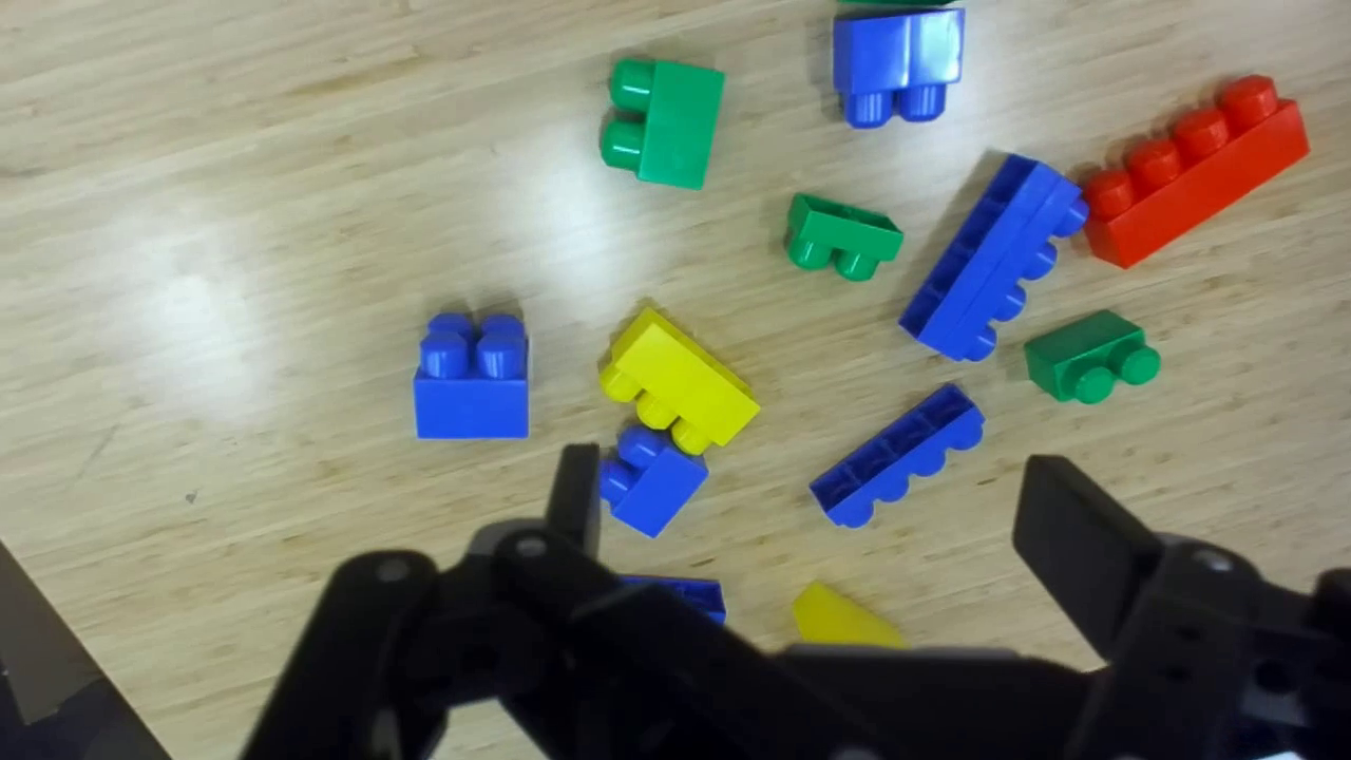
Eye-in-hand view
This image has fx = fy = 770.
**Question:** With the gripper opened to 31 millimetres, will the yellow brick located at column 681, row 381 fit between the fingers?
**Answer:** No.

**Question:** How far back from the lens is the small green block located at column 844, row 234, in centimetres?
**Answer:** 46.0 centimetres.

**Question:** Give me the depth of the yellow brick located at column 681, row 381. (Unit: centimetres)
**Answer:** 48.9 centimetres.

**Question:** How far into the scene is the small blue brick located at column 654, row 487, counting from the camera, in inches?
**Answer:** 20.5 inches.

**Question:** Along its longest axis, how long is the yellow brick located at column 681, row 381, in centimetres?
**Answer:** 10.3 centimetres.

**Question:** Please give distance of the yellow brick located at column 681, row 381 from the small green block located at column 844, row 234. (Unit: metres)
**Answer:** 0.134 metres.

